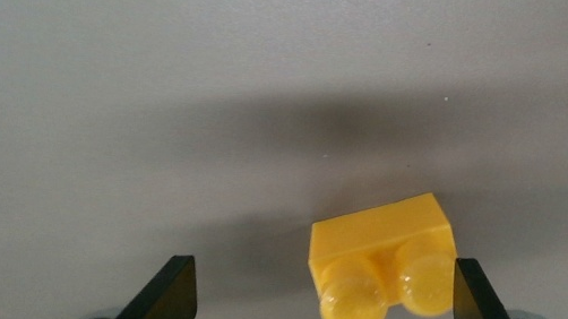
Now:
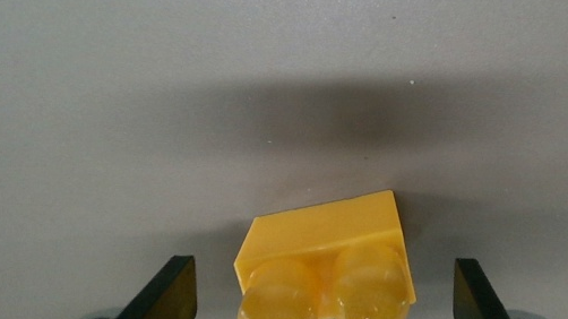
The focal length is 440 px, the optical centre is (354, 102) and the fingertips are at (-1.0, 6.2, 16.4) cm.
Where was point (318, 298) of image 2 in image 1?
[386, 286]
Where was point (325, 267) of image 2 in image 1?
[387, 260]
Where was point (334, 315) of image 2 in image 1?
[401, 299]
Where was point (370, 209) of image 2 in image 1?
[417, 210]
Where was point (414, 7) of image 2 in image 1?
[445, 33]
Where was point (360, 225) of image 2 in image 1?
[411, 223]
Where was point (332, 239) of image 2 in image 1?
[389, 236]
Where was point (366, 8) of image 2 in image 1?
[399, 32]
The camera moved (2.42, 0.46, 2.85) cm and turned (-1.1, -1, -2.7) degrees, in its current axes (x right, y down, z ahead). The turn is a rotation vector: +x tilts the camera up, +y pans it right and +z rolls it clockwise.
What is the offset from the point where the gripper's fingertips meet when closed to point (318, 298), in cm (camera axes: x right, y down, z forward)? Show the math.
Match in image 1: (386, 286)
Lens distortion: small
With the camera's turn undone = (386, 286) rotated by (1.1, 1, 2.7) degrees = (385, 278)
Parallax in x = 385 - 318 = 67 px
Pixels from centre = 385 - 354 = 31 px
Depth = (focal length * move right - pixels from centre * move ahead) / parallax = (440 * 2.42 - 31 * 2.85) / 67 = (1064.8 - 88.35) / 67 = 976.45 / 67 = 14.6 cm
Right of the camera = (x - centre x) * depth / focal length = (318 - 354) * 14.6 / 440 = -1.2 cm
Down from the camera = (y - centre y) * depth / focal length = (298 - 102) * 14.6 / 440 = 6.5 cm
From the fingertips = (right, down, depth) - fingertips = (-1.2, 6.5, 14.6) - (-1.0, 6.2, 16.4) = (-0.2, 0.3, -1.8) cm
Between the fingers? yes
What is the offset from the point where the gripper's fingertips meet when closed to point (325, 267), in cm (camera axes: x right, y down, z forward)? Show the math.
Match in image 1: (387, 260)
Lens distortion: small
With the camera's turn undone = (387, 260) rotated by (1.1, 1, 2.7) degrees = (387, 252)
Parallax in x = 387 - 325 = 62 px
Pixels from centre = 387 - 354 = 33 px
Depth = (focal length * move right - pixels from centre * move ahead) / parallax = (440 * 2.42 - 33 * 2.85) / 62 = (1064.8 - 94.05) / 62 = 970.75 / 62 = 15.7 cm
Right of the camera = (x - centre x) * depth / focal length = (325 - 354) * 15.7 / 440 = -1.0 cm
Down from the camera = (y - centre y) * depth / focal length = (267 - 102) * 15.7 / 440 = 5.9 cm
From the fingertips = (right, down, depth) - fingertips = (-1.0, 5.9, 15.7) - (-1.0, 6.2, 16.4) = (0.0, -0.3, -0.7) cm
Between the fingers? yes
